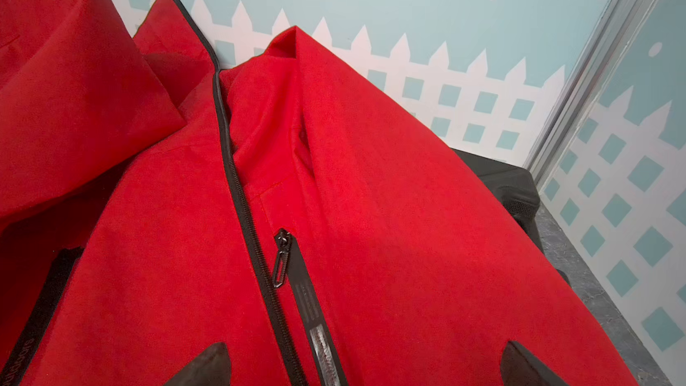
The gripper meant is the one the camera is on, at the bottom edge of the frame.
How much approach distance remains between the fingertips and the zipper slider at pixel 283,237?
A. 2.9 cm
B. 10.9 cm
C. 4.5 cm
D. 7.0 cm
B.
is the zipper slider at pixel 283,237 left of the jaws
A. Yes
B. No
A.
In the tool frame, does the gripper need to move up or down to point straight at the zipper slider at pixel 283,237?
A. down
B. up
A.
